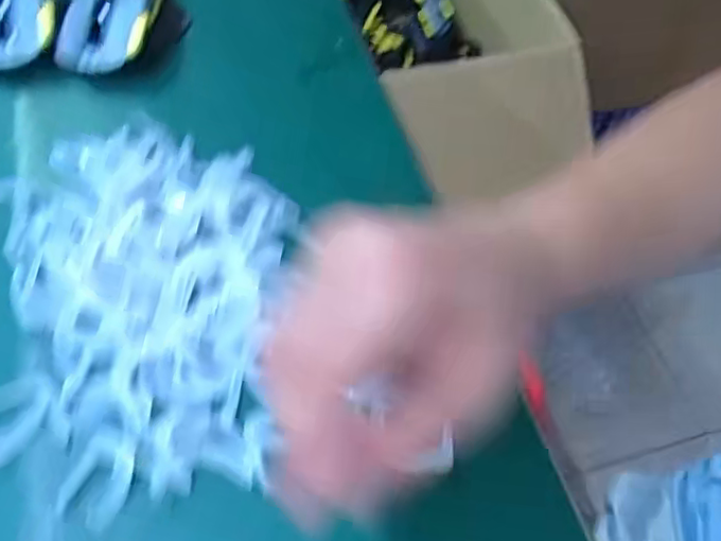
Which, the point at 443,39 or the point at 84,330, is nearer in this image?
the point at 84,330

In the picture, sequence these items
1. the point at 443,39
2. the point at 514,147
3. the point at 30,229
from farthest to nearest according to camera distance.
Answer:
the point at 443,39
the point at 514,147
the point at 30,229

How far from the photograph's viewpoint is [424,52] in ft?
2.877

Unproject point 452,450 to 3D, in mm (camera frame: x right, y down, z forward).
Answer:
(30, 58, 222)

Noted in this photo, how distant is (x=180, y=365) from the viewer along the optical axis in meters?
0.353

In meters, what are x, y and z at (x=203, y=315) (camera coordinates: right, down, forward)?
(-0.083, 0.024, 0.365)

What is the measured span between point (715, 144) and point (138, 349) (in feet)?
1.032

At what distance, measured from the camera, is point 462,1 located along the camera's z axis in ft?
3.316

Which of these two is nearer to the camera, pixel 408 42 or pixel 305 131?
pixel 305 131

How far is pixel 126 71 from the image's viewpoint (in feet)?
1.586

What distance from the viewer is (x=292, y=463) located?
0.697 ft

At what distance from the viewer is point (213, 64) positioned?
490 millimetres

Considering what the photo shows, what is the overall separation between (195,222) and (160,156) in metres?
0.059

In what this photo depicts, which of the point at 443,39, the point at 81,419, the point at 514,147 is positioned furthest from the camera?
the point at 443,39

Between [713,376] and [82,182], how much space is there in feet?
3.344

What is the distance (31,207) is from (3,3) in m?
0.187

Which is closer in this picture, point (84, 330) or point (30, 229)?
point (84, 330)

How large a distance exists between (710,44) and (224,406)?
74.6cm

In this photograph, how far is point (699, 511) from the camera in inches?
17.31

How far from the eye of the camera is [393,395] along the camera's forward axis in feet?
0.728

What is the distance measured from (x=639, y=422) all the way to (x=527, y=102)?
26.53 inches

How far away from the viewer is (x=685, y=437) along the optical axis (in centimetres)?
109.5

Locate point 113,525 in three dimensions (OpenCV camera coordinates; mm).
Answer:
(-111, 115, 312)
